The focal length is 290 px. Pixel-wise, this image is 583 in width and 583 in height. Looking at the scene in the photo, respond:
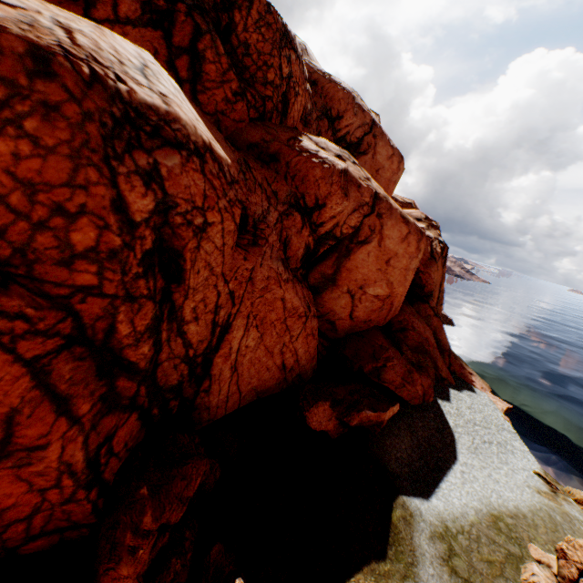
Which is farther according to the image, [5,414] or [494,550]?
[494,550]

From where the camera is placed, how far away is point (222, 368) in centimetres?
1243

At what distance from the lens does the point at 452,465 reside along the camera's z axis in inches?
647

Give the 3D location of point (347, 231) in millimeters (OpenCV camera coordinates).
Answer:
(3622, -3857, 18844)

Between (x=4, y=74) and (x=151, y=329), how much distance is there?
5.70 m

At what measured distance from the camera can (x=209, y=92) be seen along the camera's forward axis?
48.1 ft

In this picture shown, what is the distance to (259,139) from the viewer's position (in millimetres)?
16547

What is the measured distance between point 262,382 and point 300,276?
648cm

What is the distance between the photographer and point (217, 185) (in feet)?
30.9

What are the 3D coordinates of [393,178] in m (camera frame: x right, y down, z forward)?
(12.36, -13.57, 35.16)

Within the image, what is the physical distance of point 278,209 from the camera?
15430 millimetres

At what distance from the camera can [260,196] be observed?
46.2 feet

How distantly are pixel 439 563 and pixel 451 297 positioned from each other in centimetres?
7776

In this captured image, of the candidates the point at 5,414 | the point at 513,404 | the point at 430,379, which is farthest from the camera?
the point at 513,404

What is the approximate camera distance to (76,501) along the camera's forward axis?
7316 millimetres

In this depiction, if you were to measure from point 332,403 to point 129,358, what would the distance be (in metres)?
9.87

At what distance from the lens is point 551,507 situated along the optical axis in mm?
16094

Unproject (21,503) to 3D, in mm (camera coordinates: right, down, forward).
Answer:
(-6196, 4859, 6688)

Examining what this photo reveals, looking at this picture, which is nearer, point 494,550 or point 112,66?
point 112,66

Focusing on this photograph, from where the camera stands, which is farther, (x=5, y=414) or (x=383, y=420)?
(x=383, y=420)

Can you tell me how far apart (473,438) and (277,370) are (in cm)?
1473

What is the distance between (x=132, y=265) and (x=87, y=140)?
2646 mm

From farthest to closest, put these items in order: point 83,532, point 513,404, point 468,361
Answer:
point 468,361, point 513,404, point 83,532
